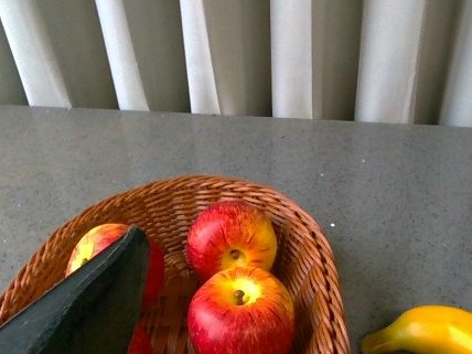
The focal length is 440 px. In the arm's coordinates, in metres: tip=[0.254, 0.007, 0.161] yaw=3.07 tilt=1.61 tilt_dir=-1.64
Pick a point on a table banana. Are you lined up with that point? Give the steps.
Table banana: pixel (451, 334)
Where the gripper would land if it went straight down: below the picture
Offset right in the picture ≈ 0.122 m
Offset up in the picture ≈ 0.144 m
Picture right, in the arm's axes = (cos(yaw), sin(yaw)) = (cos(3.07), sin(3.07)) = (-0.997, 0.072)
Picture up, in the arm's axes = (-sin(yaw), cos(yaw)) = (-0.072, -0.997)
Move = offset right × picture right + offset up × picture up = 0.122 × (-0.997, 0.072) + 0.144 × (-0.072, -0.997) = (-0.132, -0.135) m
New position = tip + move = (0.254, 0.007) + (-0.132, -0.135) = (0.122, -0.128) m
Distance to move = √((-0.132)² + (-0.135)²) = 0.189 m
Lined up (within 0.02 m)? 0.189 ≥ 0.02, so no
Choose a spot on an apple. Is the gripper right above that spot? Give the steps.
Apple: pixel (240, 312)
Where the gripper would land if it went straight down: below the picture
Offset right in the picture ≈ -0.032 m
Offset up in the picture ≈ 0.114 m
Picture right, in the arm's axes = (cos(yaw), sin(yaw)) = (cos(3.07), sin(3.07)) = (-0.997, 0.072)
Picture up, in the arm's axes = (-sin(yaw), cos(yaw)) = (-0.072, -0.997)
Move = offset right × picture right + offset up × picture up = -0.032 × (-0.997, 0.072) + 0.114 × (-0.072, -0.997) = (0.024, -0.116) m
New position = tip + move = (0.254, 0.007) + (0.024, -0.116) = (0.278, -0.109) m
Distance to move = √(0.024² + (-0.116)²) = 0.118 m
Lined up (within 0.02 m)? 0.118 ≥ 0.02, so no
